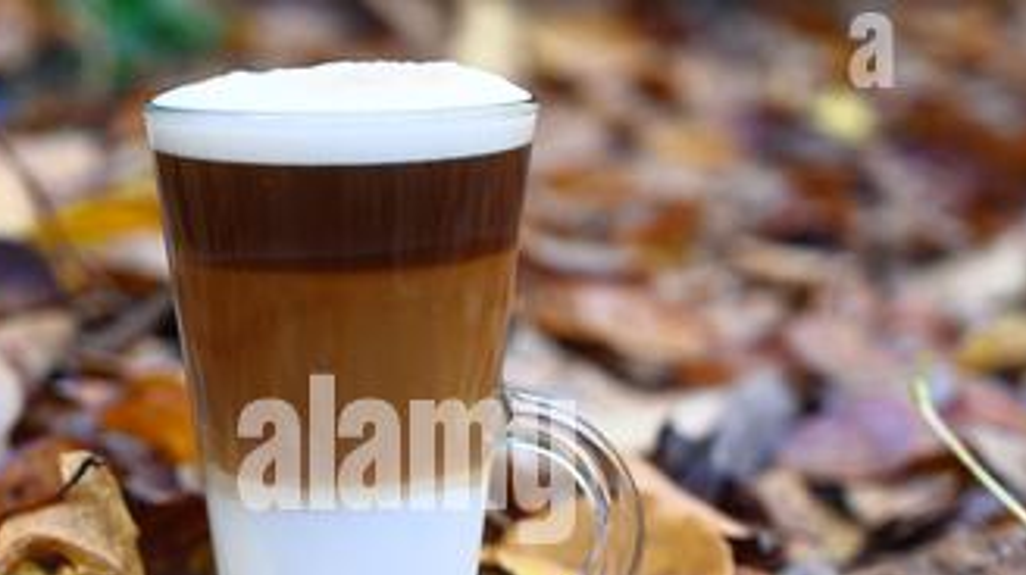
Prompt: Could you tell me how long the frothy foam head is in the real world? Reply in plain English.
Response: Measured along its longest side, the frothy foam head is about 8.1 centimetres.

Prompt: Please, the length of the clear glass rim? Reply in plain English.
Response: The longest side of the clear glass rim is approximately 8.3 centimetres.

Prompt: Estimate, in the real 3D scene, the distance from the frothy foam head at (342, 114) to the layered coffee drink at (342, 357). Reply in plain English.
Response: The estimated distance from the layered coffee drink at (342, 357) to the frothy foam head at (342, 114) is 5.4 centimetres.

